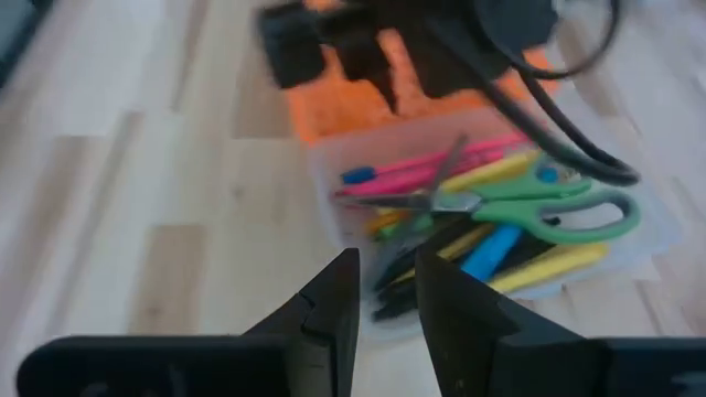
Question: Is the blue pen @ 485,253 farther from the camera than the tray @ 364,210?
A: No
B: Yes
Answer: A

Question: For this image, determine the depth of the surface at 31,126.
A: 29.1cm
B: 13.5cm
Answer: A

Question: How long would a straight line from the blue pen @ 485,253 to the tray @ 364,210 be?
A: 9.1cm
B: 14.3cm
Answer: A

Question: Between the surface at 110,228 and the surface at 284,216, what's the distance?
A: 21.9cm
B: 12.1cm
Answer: B

